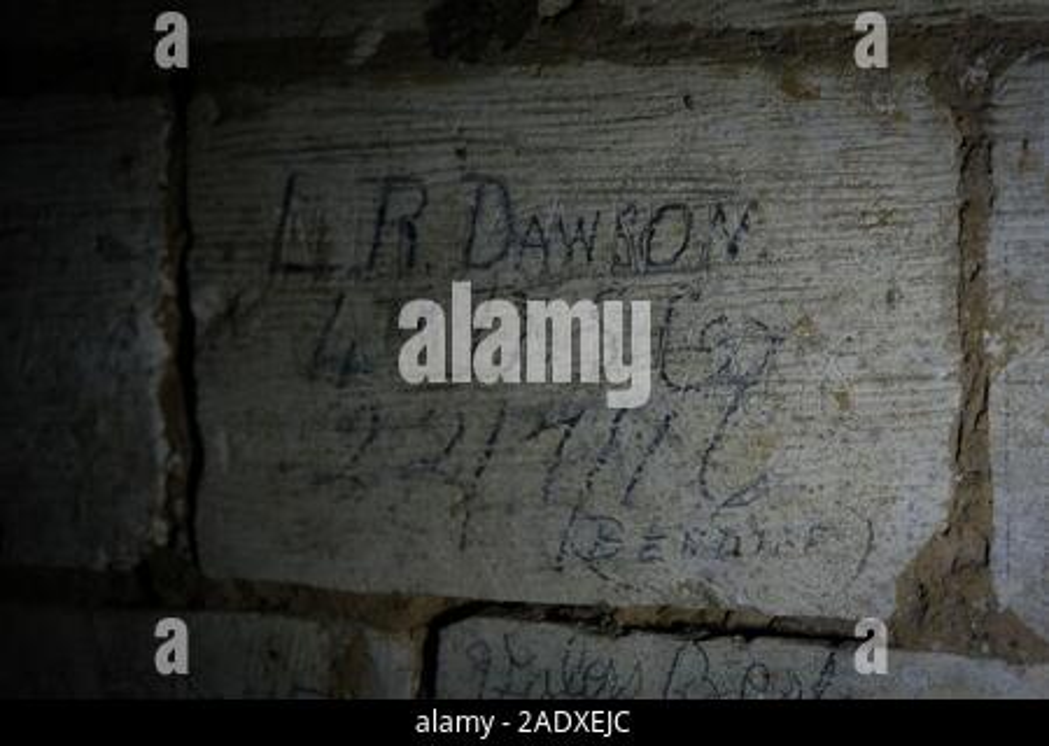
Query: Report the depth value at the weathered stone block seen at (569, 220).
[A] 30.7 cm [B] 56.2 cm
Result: B
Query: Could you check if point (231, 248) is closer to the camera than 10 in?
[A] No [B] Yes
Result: A
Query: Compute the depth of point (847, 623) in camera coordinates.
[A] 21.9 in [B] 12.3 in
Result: A
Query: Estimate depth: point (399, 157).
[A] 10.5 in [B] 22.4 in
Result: B
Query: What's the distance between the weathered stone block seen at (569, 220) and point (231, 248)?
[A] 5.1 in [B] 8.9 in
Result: A
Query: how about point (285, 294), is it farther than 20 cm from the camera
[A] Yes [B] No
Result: A
